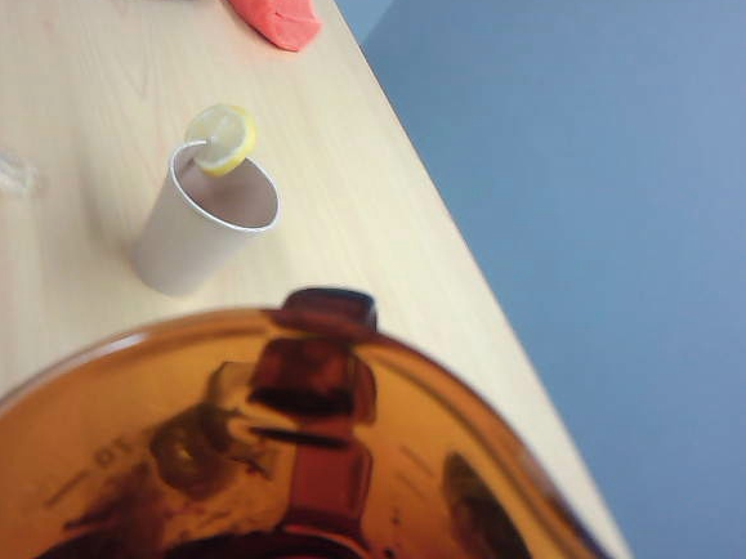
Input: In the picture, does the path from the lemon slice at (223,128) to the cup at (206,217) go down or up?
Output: Down.
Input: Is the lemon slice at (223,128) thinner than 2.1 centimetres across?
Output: No.
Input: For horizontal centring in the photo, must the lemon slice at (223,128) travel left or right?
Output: Right.
